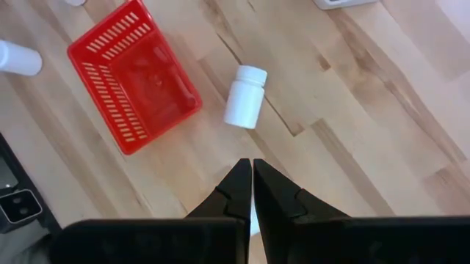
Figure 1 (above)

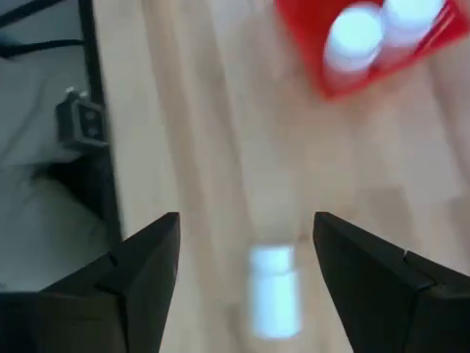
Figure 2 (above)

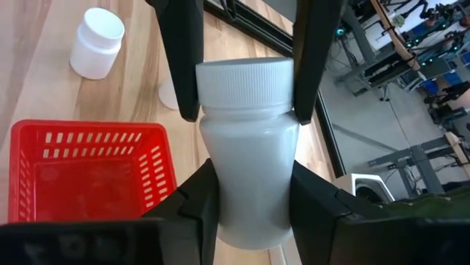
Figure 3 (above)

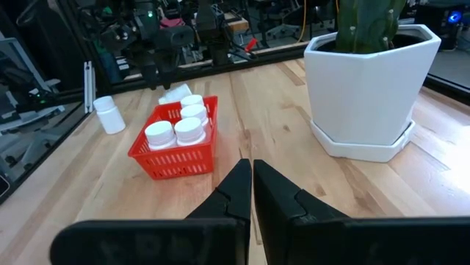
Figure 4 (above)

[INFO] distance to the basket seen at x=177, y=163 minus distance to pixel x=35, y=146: -2.02 m
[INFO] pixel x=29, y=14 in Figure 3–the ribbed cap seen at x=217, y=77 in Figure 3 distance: 0.30 m
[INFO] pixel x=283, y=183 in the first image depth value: 0.08 m
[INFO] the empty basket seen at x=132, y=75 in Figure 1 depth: 0.34 m
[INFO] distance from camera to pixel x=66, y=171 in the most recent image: 0.40 m
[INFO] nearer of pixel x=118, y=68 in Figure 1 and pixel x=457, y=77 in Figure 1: Pixel x=457, y=77 in Figure 1
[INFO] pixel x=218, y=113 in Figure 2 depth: 0.33 m
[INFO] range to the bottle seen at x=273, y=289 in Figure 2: 0.26 m
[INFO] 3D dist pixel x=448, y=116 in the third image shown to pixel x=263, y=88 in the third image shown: 5.18 m
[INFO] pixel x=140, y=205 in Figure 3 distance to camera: 0.24 m
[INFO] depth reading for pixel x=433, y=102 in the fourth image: 0.39 m
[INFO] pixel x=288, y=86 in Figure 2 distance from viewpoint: 0.31 m
